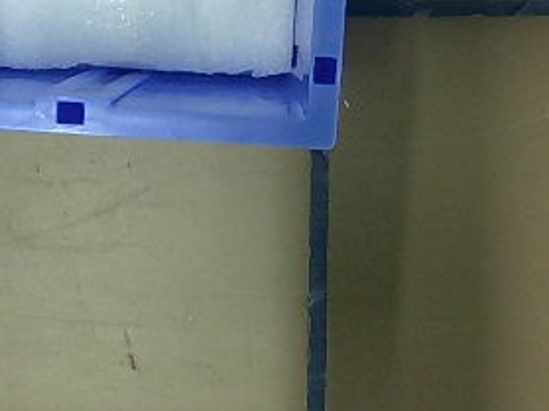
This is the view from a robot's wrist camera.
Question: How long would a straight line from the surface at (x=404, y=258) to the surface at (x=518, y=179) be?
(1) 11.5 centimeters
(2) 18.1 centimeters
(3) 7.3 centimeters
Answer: (3) 7.3 centimeters

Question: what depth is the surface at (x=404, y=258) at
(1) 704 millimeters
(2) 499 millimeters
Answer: (2) 499 millimeters

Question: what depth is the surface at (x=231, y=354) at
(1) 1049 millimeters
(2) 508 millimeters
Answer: (2) 508 millimeters

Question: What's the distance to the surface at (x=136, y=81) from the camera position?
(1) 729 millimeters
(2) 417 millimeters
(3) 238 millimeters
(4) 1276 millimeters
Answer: (2) 417 millimeters

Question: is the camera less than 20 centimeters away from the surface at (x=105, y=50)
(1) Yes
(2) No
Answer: (2) No

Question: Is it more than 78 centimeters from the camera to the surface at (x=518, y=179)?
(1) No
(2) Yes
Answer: (1) No

